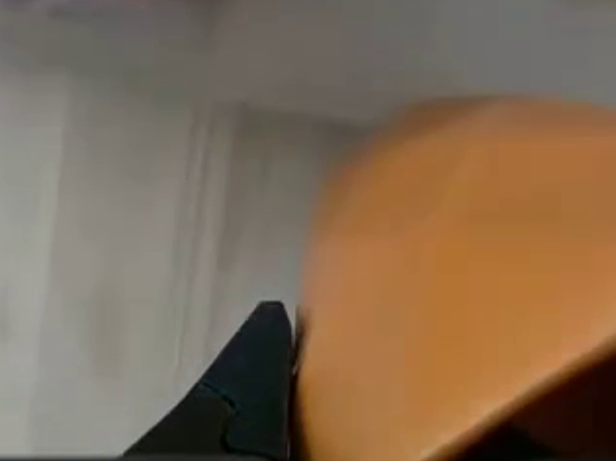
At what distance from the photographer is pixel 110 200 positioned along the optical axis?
0.230 m

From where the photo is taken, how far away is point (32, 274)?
9.34 inches

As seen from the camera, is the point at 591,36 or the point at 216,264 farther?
the point at 216,264

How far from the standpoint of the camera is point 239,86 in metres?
0.177

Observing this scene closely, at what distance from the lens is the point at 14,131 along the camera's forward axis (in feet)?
0.742

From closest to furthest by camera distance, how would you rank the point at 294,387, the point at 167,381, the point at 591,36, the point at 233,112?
1. the point at 294,387
2. the point at 591,36
3. the point at 233,112
4. the point at 167,381

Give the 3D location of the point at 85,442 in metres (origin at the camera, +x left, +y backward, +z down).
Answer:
(0.091, -0.251, 0.086)

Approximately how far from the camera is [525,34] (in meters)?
0.171

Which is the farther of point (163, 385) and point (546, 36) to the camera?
point (163, 385)

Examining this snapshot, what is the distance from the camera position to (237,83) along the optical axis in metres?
0.177

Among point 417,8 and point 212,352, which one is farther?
point 212,352

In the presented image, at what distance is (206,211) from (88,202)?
1.76 inches

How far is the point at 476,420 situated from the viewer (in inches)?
2.50

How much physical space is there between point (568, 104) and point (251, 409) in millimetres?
135

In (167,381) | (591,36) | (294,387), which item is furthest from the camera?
(167,381)

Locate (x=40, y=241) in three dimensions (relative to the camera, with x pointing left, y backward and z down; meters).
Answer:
(0.103, -0.234, 0.004)

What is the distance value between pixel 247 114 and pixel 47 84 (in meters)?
0.074

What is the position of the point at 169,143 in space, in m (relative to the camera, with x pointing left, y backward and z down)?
(0.050, -0.225, -0.031)

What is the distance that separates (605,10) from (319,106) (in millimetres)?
77

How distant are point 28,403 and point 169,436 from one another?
0.218 meters

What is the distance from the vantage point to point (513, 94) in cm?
17.5

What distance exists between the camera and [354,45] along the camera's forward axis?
174 millimetres
